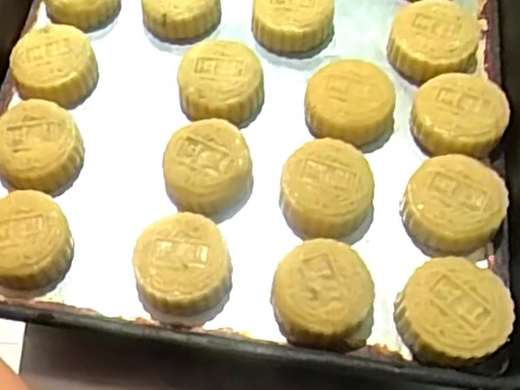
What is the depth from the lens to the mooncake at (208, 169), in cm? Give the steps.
Opposite edges: (213, 118), (214, 220)
Real size parallel to the image plane ≈ 7.0 cm
Apparent size = sqrt((214 - 213)^2 + (220 - 118)^2) = 102 px
Focal length ≈ 690 px
Depth = focal length * real size / apparent size = 690 * 7.0 / 102 = 47.4 cm
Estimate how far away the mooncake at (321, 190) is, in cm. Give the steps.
Opposite edges: (327, 138), (327, 238)
Real size parallel to the image plane ≈ 6.7 cm
Apparent size = 238 - 138 = 100 px
Depth = focal length * real size / apparent size = 690 * 6.7 / 100 = 46.2 cm
